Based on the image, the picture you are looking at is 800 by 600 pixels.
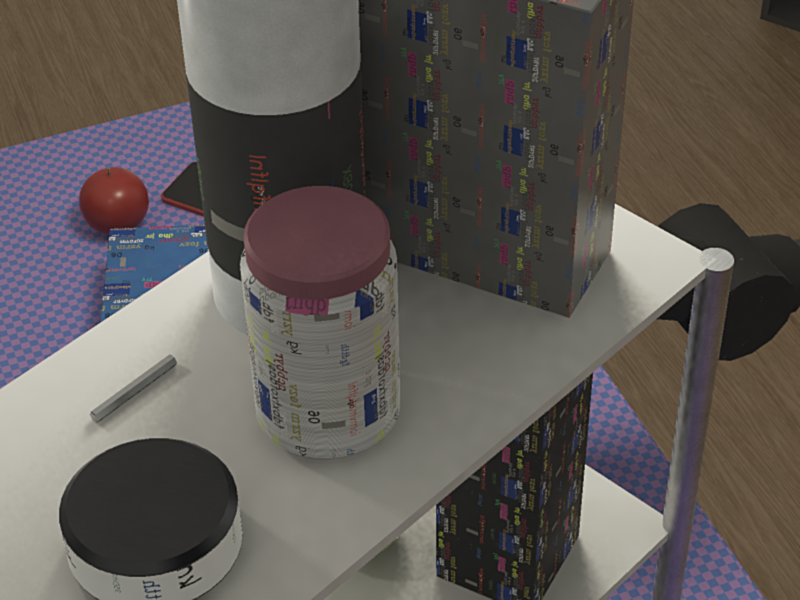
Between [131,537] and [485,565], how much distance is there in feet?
1.121

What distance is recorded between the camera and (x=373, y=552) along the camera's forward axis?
2.752 feet

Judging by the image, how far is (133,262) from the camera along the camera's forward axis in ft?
5.336

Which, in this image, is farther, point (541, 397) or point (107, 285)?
point (107, 285)

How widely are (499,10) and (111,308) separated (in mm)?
821

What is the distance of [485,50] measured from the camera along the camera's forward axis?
856mm

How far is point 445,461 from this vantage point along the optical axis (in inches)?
34.47

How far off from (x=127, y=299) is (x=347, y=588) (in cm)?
55.7

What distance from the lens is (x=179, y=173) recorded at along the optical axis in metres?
1.816

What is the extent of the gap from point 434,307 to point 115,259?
2.402ft

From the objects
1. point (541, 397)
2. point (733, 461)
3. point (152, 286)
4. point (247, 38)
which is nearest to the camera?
point (247, 38)

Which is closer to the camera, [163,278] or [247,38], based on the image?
[247,38]

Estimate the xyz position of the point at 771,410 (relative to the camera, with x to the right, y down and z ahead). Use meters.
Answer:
(0.558, 0.166, 2.581)

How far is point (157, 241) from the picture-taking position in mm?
1648

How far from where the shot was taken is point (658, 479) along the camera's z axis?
1497 mm

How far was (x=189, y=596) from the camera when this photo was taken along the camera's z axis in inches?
31.74

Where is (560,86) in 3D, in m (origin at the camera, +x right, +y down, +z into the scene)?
(0.079, -0.105, 0.849)
